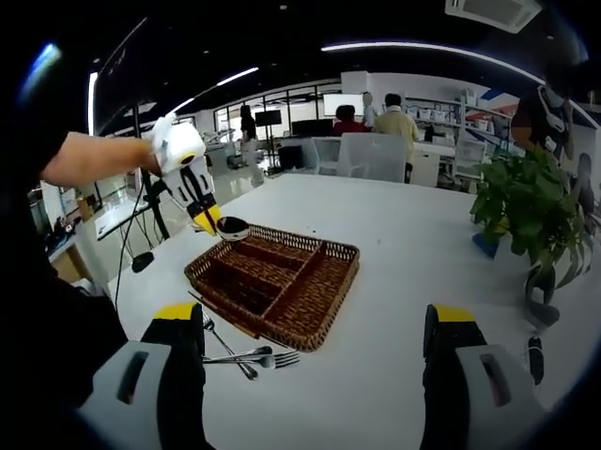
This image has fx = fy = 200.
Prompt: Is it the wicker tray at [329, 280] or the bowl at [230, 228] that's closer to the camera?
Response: Between the wicker tray at [329, 280] and the bowl at [230, 228], the one that comes first in depth is the bowl.

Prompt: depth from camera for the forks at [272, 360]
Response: The forks at [272, 360] has a depth from the camera of 264 mm.

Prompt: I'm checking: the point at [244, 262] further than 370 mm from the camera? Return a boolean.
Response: true

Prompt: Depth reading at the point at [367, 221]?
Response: The range from the camera to the point at [367, 221] is 663 mm.

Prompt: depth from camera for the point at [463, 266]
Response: The camera sees the point at [463, 266] at a depth of 406 mm.

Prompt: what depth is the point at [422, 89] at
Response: From where the picture was taken, the point at [422, 89] is about 3655 mm away.

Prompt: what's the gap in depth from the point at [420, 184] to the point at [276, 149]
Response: Taking the point at [420, 184] as the reference, the point at [276, 149] is farther away by 2855 mm.

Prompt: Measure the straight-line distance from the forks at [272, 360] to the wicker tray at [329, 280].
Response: Going straight from the forks at [272, 360] to the wicker tray at [329, 280] covers 214 mm.

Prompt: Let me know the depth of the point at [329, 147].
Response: The camera is separated from the point at [329, 147] by 2035 mm.

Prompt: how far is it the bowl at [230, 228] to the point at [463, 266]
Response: Going straight from the bowl at [230, 228] to the point at [463, 266] covers 555 mm.

